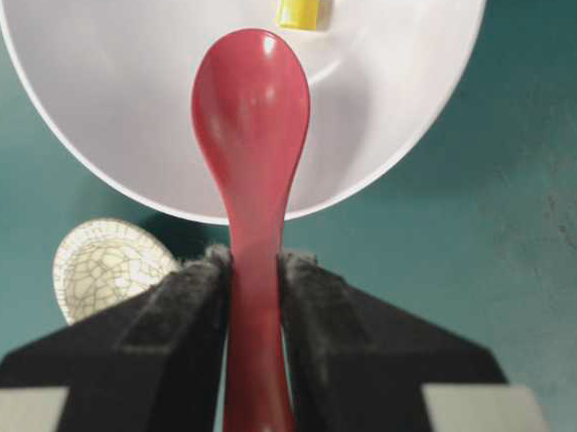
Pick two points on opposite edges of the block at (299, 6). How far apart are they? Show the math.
Physical size ≈ 1.4 cm
Edge pixels: (279, 4), (318, 9)
Apparent size = √((318 − 279)² + (9 − 4)²) = 39 px
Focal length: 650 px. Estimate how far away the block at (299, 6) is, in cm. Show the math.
Distance from the camera = focal length × physical size / apparent size = 650 × 1.4 / 39 = 23.3 cm
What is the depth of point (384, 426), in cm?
7.3
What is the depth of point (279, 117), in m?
0.18
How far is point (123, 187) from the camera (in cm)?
22.3
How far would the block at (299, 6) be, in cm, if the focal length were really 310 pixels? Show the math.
Distance from the camera = focal length × physical size / apparent size = 310 × 1.4 / 39 = 11.1 cm
